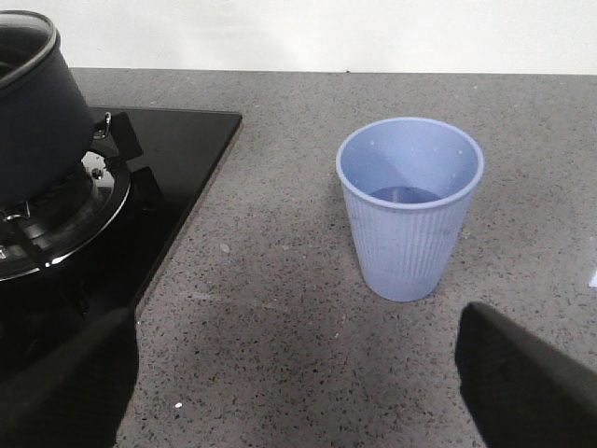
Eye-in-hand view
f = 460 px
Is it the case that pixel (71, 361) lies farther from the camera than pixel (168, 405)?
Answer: no
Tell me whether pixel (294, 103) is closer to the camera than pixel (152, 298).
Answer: no
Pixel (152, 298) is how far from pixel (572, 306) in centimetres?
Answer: 29.4 cm
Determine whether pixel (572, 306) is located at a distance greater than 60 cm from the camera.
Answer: no
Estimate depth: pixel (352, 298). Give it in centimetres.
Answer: 32.6 cm
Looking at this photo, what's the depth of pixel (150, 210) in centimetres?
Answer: 40.6 cm
